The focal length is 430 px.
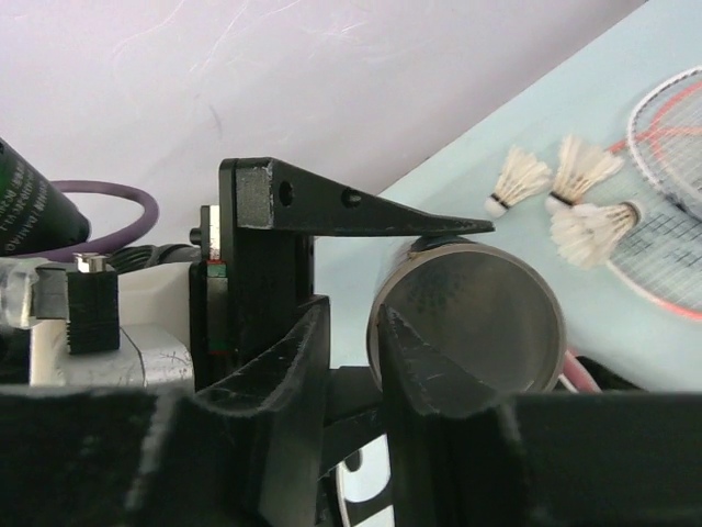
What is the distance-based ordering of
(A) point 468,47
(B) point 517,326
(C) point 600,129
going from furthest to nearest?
(A) point 468,47, (C) point 600,129, (B) point 517,326

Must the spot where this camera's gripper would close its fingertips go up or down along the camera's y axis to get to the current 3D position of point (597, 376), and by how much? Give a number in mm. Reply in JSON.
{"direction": "down", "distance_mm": 85}

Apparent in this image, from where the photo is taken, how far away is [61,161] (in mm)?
493

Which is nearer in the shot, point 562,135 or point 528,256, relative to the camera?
point 528,256

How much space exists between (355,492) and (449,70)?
0.54 m

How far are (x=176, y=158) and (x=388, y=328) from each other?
0.52 m

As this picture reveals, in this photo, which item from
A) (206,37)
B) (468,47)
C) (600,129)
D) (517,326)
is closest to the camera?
(517,326)

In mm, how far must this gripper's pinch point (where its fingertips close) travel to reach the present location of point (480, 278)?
47

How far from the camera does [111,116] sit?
47.8 centimetres

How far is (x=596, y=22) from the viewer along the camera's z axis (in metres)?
0.60

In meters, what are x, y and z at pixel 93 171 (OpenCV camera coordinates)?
(-0.345, -0.113, 0.513)

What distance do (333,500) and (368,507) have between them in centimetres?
3.7

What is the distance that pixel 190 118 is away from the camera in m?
0.51

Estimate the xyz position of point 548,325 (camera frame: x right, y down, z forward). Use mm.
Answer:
(63, 22, 142)

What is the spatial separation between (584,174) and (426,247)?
0.36m

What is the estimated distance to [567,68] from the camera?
576 millimetres

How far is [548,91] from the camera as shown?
571 mm

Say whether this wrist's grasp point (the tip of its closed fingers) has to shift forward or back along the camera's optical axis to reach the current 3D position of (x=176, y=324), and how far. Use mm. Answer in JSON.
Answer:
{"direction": "back", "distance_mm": 36}

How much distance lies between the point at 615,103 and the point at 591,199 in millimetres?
146

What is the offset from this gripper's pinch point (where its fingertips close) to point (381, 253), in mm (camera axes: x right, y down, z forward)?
(24, -28, 424)

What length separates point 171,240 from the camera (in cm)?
61.6

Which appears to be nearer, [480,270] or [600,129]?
[480,270]

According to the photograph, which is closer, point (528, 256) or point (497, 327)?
point (497, 327)

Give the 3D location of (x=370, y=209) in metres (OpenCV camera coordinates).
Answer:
(0.002, -0.020, 0.157)

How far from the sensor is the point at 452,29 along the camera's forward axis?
1.790 ft

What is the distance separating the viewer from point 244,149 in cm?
56.3

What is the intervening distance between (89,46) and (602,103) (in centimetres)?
59.8
